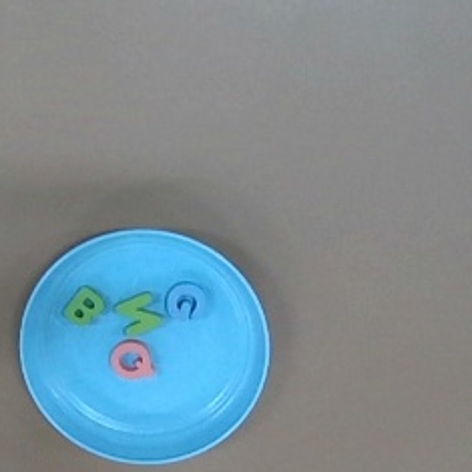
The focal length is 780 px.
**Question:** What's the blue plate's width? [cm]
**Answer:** ~19.6 centimetres

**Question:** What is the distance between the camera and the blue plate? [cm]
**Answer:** ~62.5 centimetres

